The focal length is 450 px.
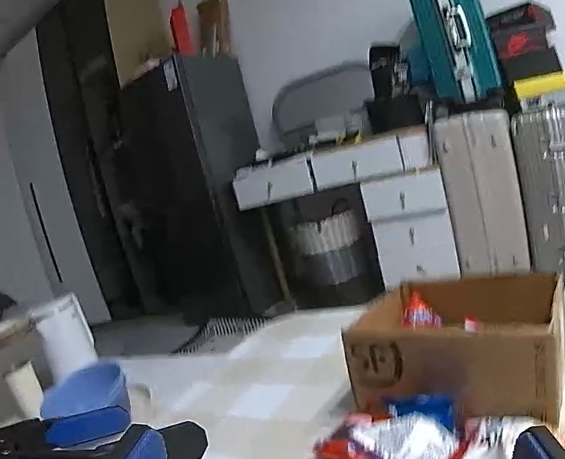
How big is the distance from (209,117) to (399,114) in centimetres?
110.1

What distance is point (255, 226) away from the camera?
103.63 inches

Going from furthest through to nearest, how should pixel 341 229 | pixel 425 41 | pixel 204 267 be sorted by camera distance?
1. pixel 204 267
2. pixel 341 229
3. pixel 425 41

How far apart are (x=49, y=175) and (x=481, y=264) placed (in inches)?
126.19

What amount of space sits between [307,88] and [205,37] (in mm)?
867

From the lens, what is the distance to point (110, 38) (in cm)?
266.0

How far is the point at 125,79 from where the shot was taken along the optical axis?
8.941 ft

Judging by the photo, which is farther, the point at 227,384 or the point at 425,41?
the point at 425,41

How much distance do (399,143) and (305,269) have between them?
33.03 inches

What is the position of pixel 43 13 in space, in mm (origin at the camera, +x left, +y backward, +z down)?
(2004, -3020, -1869)

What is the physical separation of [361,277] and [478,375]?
1952 mm

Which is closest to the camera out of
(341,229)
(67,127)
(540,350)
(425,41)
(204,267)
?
(540,350)

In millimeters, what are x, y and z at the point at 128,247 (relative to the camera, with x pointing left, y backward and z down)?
(1092, -3045, 96)

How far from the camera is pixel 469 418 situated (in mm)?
375

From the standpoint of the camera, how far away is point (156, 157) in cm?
263.0

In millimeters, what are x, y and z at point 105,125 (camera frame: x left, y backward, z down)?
(1222, -2867, -751)

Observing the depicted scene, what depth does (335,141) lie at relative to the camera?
7.301 feet

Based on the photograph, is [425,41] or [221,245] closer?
[425,41]

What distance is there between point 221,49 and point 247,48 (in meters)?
0.165

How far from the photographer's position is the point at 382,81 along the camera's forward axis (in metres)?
1.995

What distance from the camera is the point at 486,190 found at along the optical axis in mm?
1798

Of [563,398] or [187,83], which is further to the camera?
[187,83]

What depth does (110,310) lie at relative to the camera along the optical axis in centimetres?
335.3
